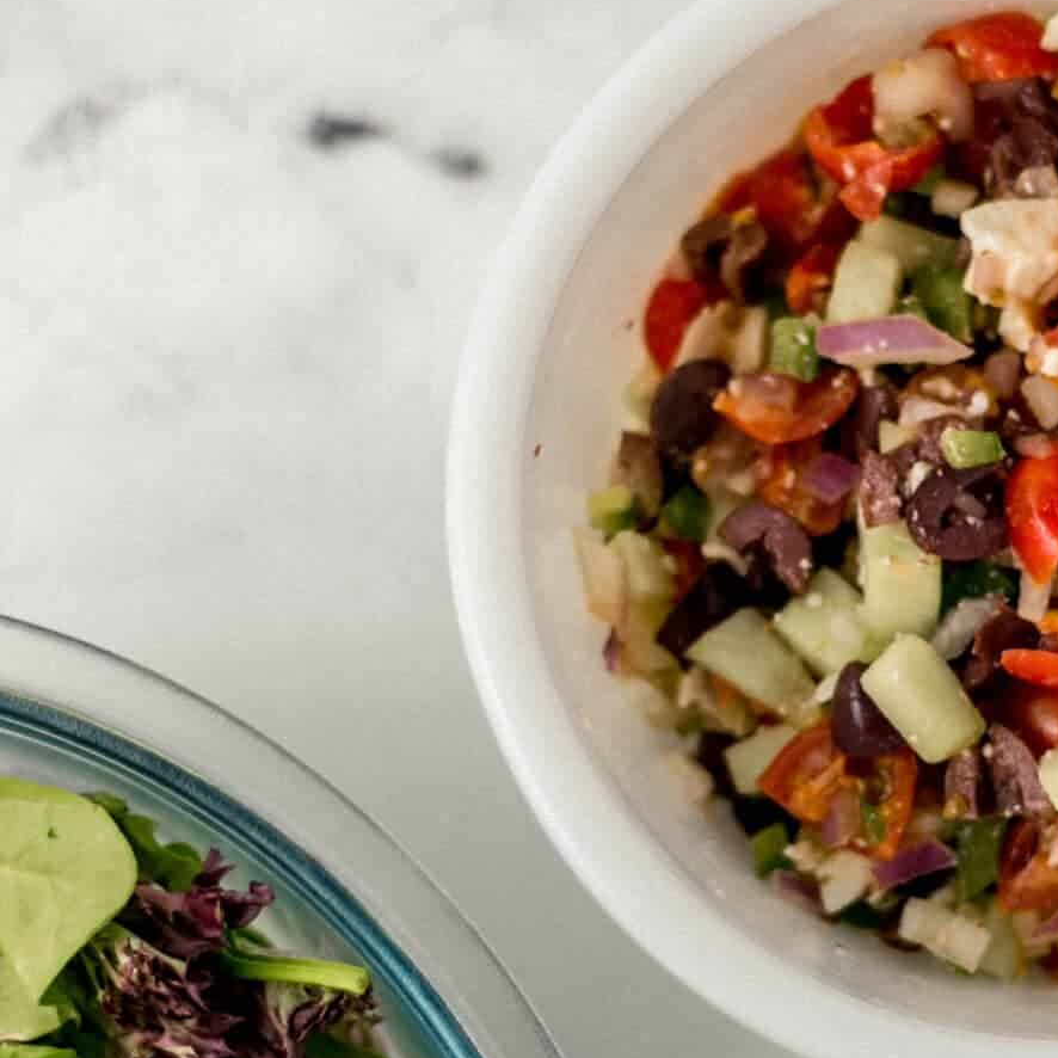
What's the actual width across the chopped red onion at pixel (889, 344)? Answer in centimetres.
roughly 0.7 centimetres
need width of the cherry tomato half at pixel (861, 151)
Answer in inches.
roughly 0.7 inches
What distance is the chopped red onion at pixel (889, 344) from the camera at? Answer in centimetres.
roughly 56.1 centimetres
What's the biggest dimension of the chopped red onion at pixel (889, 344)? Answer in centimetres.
roughly 2.4 centimetres
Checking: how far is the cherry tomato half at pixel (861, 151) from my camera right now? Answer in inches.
roughly 22.3 inches
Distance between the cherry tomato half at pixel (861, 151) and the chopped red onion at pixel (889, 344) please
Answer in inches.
roughly 1.3 inches
